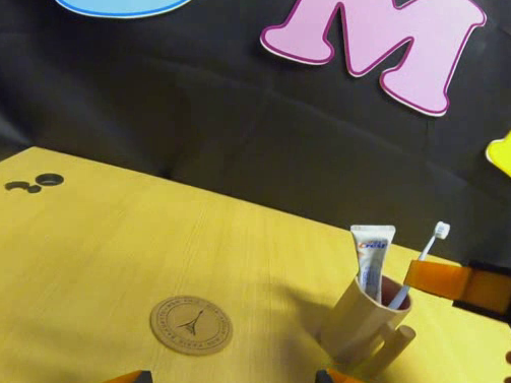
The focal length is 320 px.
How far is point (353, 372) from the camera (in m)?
0.33
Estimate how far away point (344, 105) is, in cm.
48.6
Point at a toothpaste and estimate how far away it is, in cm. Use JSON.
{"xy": [374, 254], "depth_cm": 31.7}
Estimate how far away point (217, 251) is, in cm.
46.2
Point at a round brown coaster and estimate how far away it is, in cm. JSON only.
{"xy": [190, 324], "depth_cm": 32.7}
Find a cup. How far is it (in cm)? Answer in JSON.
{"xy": [363, 322], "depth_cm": 30.7}
